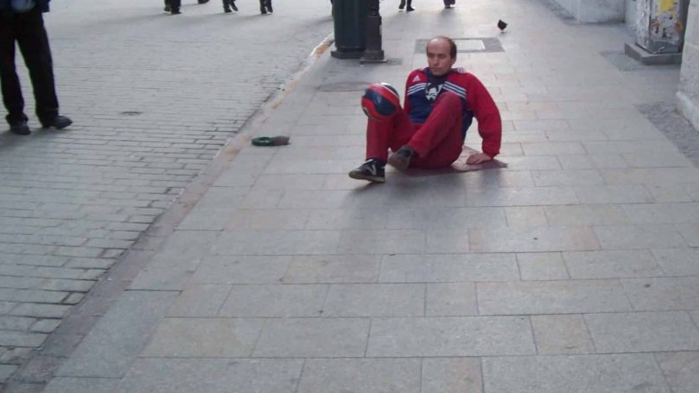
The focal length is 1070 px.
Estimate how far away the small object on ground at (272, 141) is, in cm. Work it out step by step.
Edge pixels: (250, 142), (289, 140)
Physical size ≈ 29.0 cm
Size in the image = √((289 − 250)² + (142 − 140)²) = 39 px
Depth = focal length × physical size / size in the image = 1070 × 29.0 / 39 = 795.6 cm
